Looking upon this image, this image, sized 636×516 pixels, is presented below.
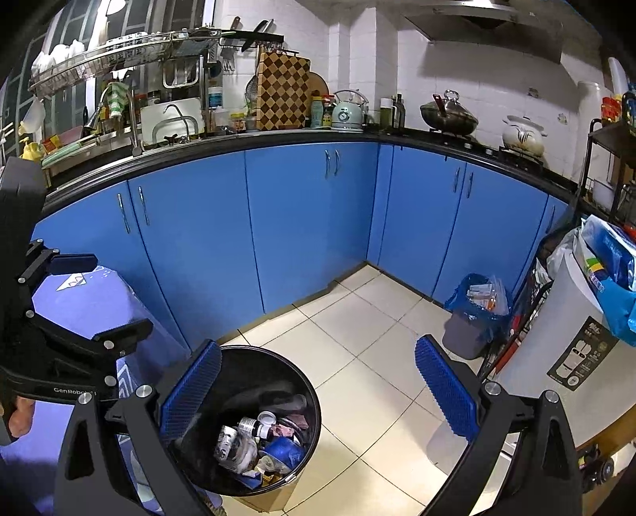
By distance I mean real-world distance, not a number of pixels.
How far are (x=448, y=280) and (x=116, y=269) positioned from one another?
1353 mm

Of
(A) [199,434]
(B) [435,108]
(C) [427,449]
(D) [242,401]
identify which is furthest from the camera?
(B) [435,108]

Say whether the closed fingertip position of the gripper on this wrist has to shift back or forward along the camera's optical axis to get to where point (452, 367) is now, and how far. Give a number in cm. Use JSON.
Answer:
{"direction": "back", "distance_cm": 4.9}

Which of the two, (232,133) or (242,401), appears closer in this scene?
(242,401)

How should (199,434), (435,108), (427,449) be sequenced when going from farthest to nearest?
(435,108)
(427,449)
(199,434)

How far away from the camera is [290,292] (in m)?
1.12

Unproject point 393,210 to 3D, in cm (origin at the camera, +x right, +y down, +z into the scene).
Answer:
(39.1, -30.5, 119.9)

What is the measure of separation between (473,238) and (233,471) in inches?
45.07

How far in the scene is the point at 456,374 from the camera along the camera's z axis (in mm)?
76

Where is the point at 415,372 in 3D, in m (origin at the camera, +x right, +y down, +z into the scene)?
(0.394, 0.416, 0.871)

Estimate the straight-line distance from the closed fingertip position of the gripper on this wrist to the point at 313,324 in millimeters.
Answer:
997

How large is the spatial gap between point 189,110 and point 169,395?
1214 mm

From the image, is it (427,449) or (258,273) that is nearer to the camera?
(427,449)

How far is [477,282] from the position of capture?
0.90 metres

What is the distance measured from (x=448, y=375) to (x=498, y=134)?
158.6cm

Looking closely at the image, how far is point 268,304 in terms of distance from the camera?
1.07 metres

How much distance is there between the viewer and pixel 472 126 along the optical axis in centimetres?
89.6

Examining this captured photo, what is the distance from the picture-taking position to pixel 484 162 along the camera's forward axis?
2.403ft

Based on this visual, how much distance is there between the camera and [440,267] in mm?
1100

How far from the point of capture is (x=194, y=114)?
856mm

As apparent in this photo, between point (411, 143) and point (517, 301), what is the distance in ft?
2.77

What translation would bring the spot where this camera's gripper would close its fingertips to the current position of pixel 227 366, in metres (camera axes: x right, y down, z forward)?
(-0.145, 0.119, 0.219)

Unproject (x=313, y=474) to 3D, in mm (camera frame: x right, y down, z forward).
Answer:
(-13, 623, 549)

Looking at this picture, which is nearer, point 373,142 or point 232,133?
point 232,133

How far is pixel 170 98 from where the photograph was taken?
0.78 m

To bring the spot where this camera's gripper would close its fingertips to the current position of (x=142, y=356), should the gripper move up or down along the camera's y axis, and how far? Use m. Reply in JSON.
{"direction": "down", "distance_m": 0.100}

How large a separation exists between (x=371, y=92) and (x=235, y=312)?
1489mm
